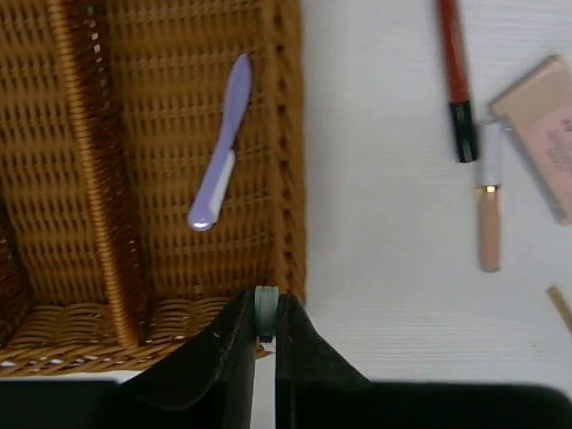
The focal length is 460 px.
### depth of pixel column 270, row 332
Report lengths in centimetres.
13.6 centimetres

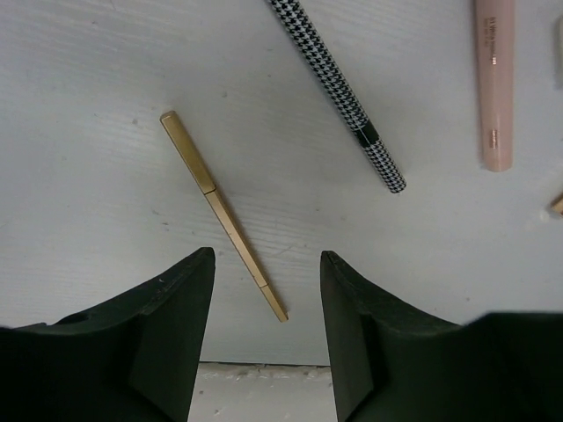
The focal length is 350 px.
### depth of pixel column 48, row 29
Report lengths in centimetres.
11.9 centimetres

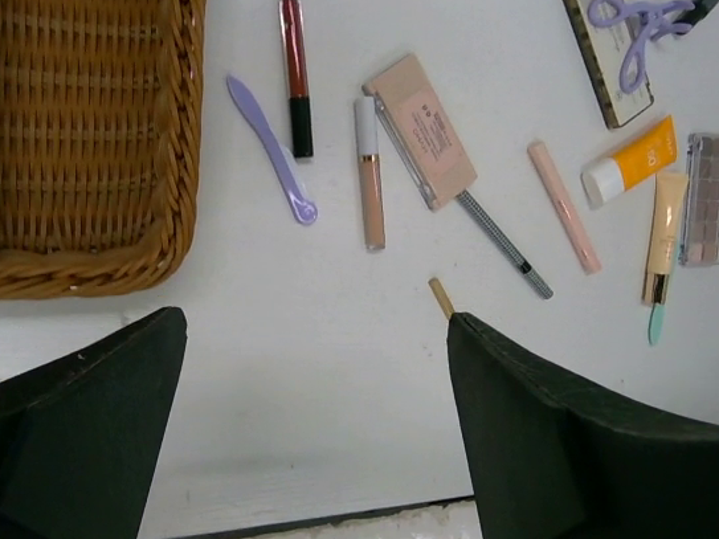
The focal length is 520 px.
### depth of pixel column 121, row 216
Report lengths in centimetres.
28.6 centimetres

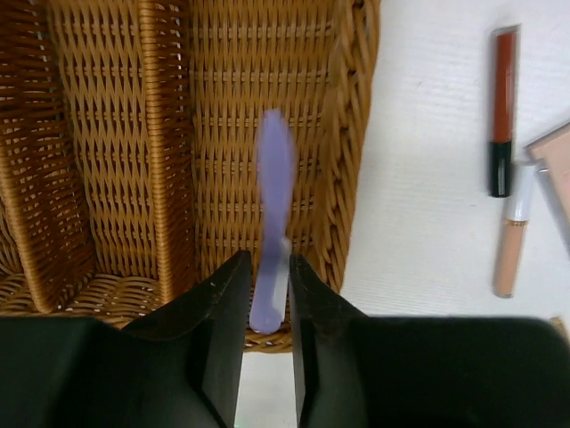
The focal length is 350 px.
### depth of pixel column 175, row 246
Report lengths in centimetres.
21.2 centimetres

